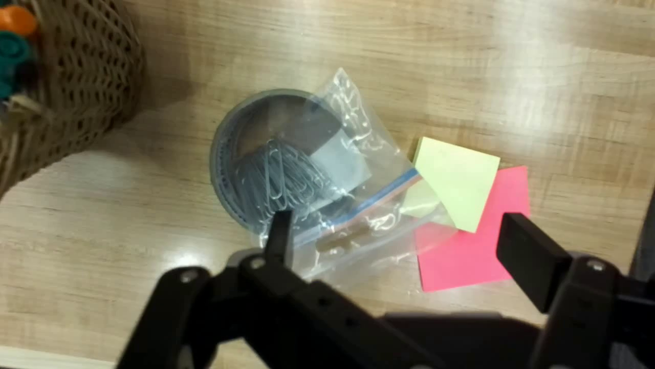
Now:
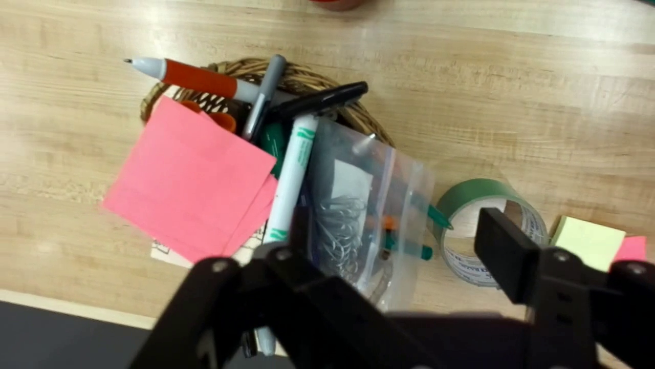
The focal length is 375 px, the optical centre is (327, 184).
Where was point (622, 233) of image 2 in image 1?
[496, 161]
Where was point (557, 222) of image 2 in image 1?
[414, 147]
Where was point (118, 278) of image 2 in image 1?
out of view
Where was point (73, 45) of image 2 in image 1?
out of view
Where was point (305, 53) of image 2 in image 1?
out of view
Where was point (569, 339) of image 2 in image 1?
on the gripper
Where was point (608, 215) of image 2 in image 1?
[479, 137]
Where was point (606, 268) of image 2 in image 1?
[479, 212]
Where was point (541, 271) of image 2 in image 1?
on the gripper
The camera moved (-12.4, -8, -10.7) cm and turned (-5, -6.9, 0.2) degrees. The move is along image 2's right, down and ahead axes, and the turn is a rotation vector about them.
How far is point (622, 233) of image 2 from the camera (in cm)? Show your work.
Match in image 1: (496, 161)
Lens distortion: small
Corrected for the turn = (496, 161) rotated by (5, 6.9, -0.2) degrees = (556, 125)
Parallax in y = 125 - 233 = -108 px
Pixels from centre = 125 - 184 = -59 px
Depth = (focal length · move down - pixels from centre · move ahead) / parallax = (375 · (-8) - (-59) · (-10.7)) / (-108) = (-3000 - 631.3) / (-108) = -3631.3 / (-108) = 33.6 cm
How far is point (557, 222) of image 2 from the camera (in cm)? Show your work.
Match in image 1: (414, 147)
Lens distortion: small
Corrected for the turn = (414, 147) rotated by (5, 6.9, -0.2) degrees = (465, 111)
Parallax in y = 111 - 222 = -111 px
Pixels from centre = 111 - 184 = -73 px
Depth = (focal length · move down - pixels from centre · move ahead) / parallax = (375 · (-8) - (-73) · (-10.7)) / (-111) = (-3000 - 781.1) / (-111) = -3781.1 / (-111) = 34.1 cm
